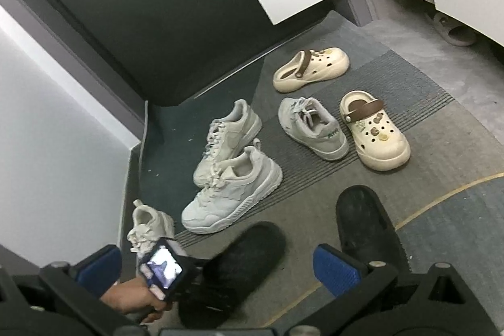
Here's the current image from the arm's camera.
The width across the white sneaker at (238, 183) works out to fourteen centimetres.
Based on the photo, the length of the white sneaker at (238, 183) is estimated at twenty-eight centimetres.
From the white sneaker at (238, 183) to the grey-white sneaker at (305, 121) it is twenty-two centimetres.
The camera's distance to the grey-white sneaker at (305, 121) comes out to sixty-nine centimetres.
